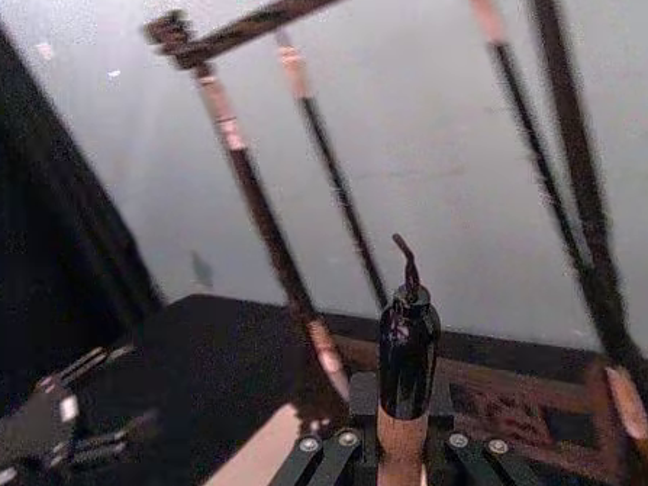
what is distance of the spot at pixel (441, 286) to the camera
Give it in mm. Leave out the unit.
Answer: 565
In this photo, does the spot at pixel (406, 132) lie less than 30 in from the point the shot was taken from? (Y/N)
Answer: Y.
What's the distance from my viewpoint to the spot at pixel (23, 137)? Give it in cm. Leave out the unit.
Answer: 96.4
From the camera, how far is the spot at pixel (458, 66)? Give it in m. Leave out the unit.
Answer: 0.421
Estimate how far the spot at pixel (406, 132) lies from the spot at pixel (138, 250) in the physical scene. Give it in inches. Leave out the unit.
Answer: 28.0
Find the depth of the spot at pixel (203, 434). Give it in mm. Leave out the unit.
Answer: 601
